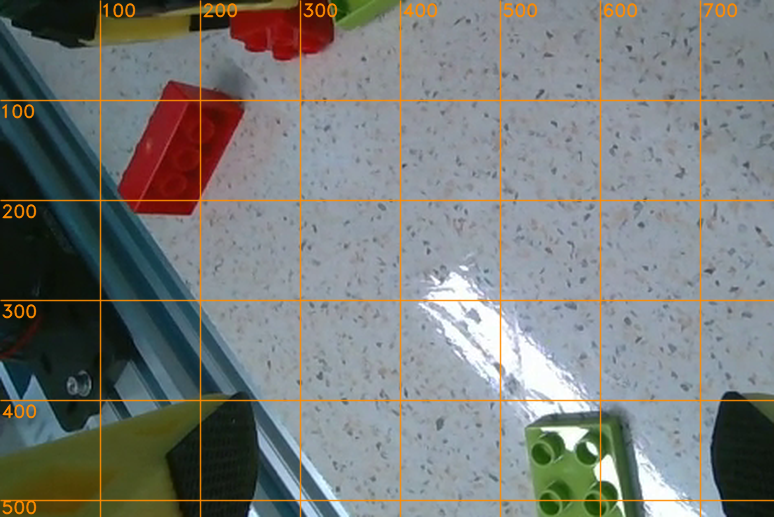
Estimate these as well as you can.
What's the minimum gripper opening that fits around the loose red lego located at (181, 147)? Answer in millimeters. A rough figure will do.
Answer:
35 mm
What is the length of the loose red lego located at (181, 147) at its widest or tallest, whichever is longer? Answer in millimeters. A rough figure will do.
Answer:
67 mm
